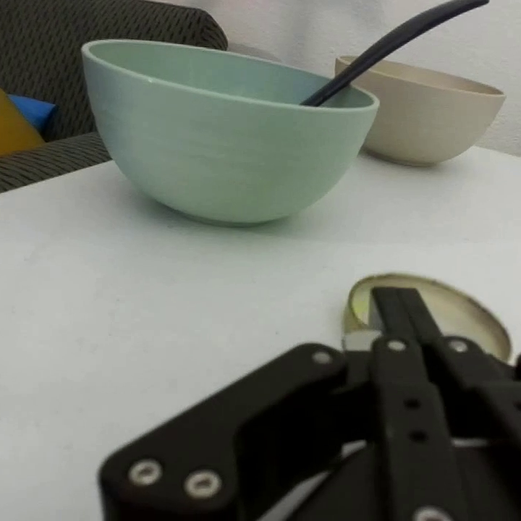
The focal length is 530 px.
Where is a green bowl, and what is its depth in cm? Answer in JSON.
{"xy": [235, 154], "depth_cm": 22.0}
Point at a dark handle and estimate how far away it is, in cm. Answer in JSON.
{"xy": [380, 49], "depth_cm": 30.0}
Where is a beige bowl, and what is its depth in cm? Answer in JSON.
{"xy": [438, 109], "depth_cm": 40.7}
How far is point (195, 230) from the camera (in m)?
0.264
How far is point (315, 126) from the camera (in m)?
0.222
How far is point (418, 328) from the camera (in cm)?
13.8
